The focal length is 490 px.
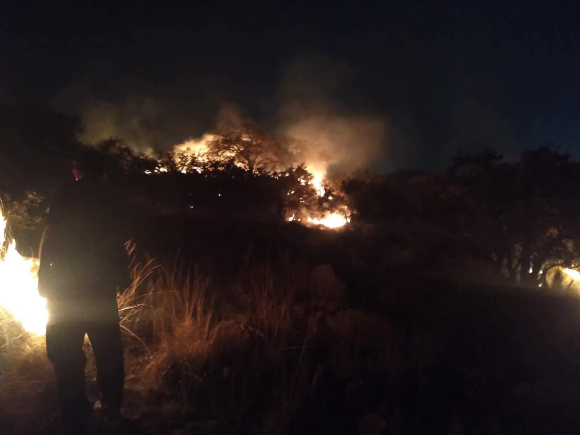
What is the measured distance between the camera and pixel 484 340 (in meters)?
5.15

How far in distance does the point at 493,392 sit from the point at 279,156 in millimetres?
13758

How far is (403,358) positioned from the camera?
175 inches

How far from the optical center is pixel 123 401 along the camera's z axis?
11.2ft

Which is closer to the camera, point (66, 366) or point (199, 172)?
point (66, 366)

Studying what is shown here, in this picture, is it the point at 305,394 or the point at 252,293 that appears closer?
the point at 305,394

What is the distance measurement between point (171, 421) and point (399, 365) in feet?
6.50

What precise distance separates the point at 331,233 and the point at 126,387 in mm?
7800

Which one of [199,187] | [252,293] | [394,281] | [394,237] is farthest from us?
[199,187]

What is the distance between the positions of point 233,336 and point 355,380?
1072mm

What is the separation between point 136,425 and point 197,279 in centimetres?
177

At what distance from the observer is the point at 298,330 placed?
452cm

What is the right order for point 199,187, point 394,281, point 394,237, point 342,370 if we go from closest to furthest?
point 342,370 → point 394,281 → point 394,237 → point 199,187

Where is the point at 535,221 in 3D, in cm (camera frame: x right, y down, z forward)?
(462, 8, 926)

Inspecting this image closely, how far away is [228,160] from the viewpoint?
14438mm

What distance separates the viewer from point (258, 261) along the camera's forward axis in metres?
7.78

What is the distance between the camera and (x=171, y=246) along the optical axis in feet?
28.3

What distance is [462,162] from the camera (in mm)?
9969

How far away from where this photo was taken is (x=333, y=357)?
418 centimetres

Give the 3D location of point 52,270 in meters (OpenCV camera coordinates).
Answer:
(-1.50, 0.33, 3.10)

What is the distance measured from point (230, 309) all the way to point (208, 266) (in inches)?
69.4

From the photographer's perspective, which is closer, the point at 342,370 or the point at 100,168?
the point at 100,168

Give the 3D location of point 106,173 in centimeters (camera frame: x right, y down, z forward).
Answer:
(-134, -32, 361)
